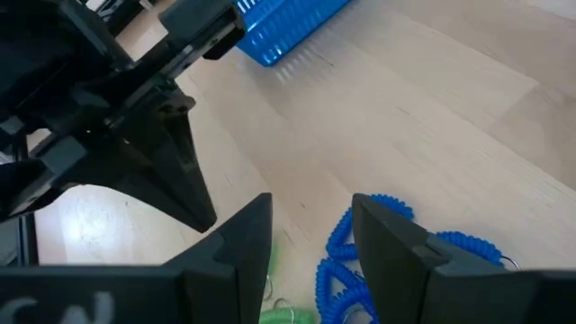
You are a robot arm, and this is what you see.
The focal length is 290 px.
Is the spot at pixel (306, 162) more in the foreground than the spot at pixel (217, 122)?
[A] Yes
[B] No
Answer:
A
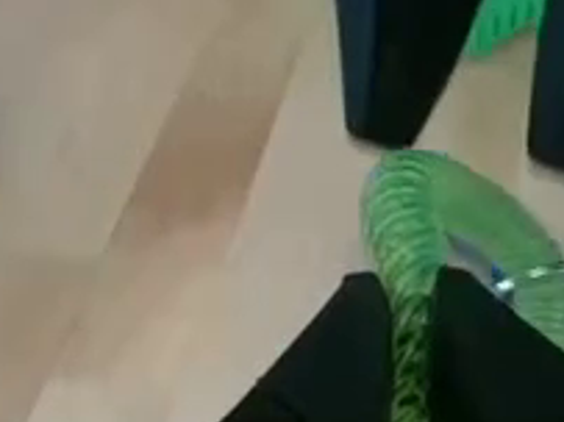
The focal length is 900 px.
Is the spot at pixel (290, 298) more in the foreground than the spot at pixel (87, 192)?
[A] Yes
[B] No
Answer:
A
